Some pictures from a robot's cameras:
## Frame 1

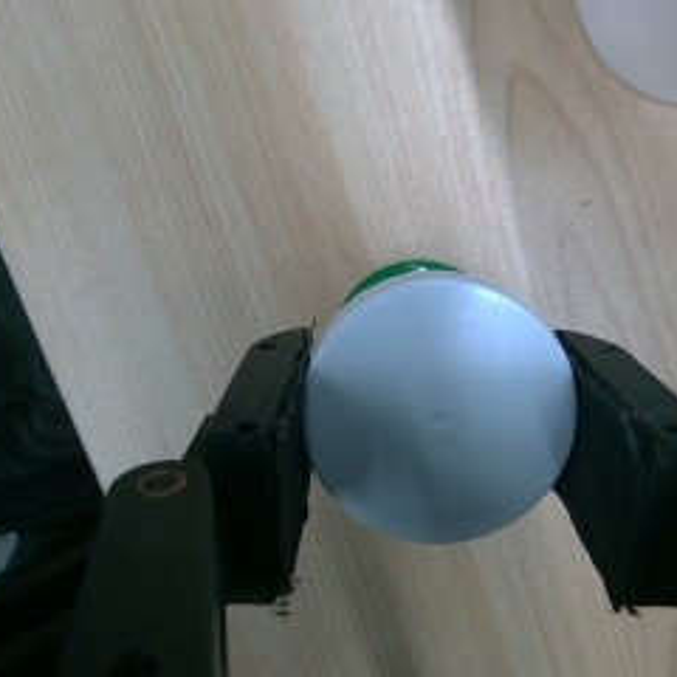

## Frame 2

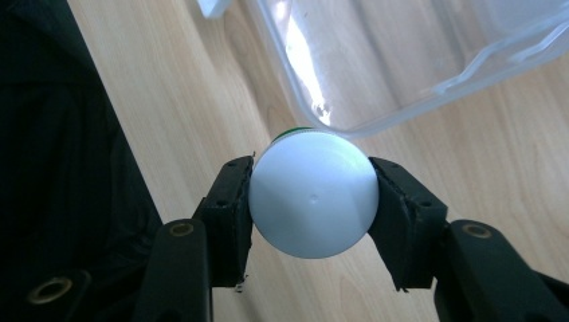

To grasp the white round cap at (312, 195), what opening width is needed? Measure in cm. 3.9 cm
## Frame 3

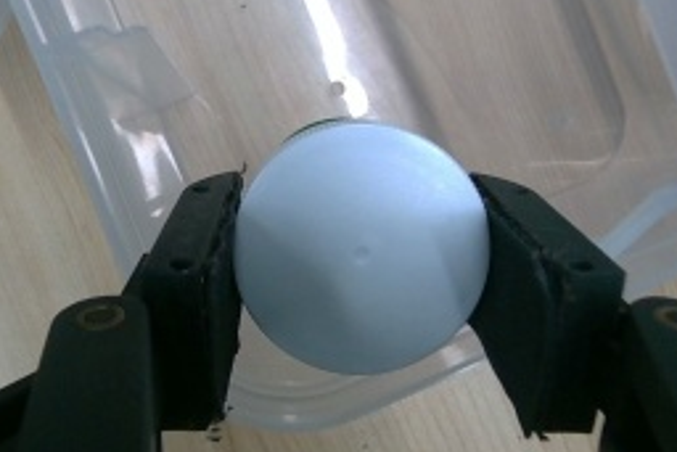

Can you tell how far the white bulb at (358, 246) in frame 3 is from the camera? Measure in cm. 8.6 cm
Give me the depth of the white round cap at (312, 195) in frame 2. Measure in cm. 8.6 cm
